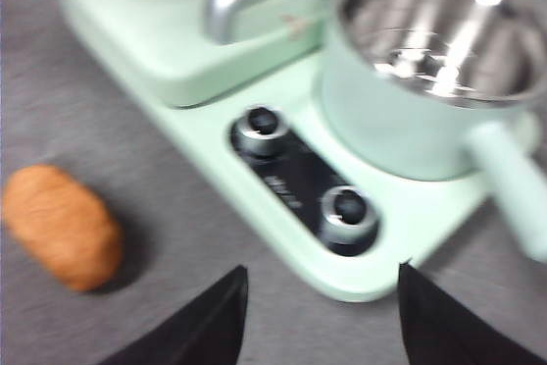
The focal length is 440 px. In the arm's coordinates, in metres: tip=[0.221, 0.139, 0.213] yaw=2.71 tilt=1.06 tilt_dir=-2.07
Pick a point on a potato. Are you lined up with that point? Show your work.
Potato: at (57, 219)
Where the gripper would land if it went straight down: below the image
Gap right in the image ≈ -0.146 m
Gap up in the image ≈ 0.095 m
Image right, in the arm's axes = (cos(yaw), sin(yaw)) = (cos(2.71), sin(2.71)) = (-0.908, 0.418)
Image up, in the arm's axes = (-sin(yaw), cos(yaw)) = (-0.418, -0.908)
Move = gap right × image right + gap up × image up = -0.146 × (-0.908, 0.418) + 0.095 × (-0.418, -0.908) = (0.093, -0.147) m
New position = tip + move = (0.221, 0.139) + (0.093, -0.147) = (0.314, -0.008) m
Length of the move = √(0.093² + (-0.147)²) = 0.174 m
Lined up (within 0.02 m)? 0.174 ≥ 0.02, so no
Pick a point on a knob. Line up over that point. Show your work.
Knob: at (260, 130)
Where the gripper would land if it went straight down: below the image
Gap right in the image ≈ -0.030 m
Gap up in the image ≈ 0.158 m
Image right, in the arm's axes = (cos(yaw), sin(yaw)) = (cos(2.71), sin(2.71)) = (-0.908, 0.418)
Image up, in the arm's axes = (-sin(yaw), cos(yaw)) = (-0.418, -0.908)
Move = gap right × image right + gap up × image up = -0.030 × (-0.908, 0.418) + 0.158 × (-0.418, -0.908) = (-0.039, -0.156) m
New position = tip + move = (0.221, 0.139) + (-0.039, -0.156) = (0.182, -0.017) m
Length of the move = √((-0.039)² + (-0.156)²) = 0.161 m
Lined up to begin with (within 0.02 m)? 0.161 ≥ 0.02, so no
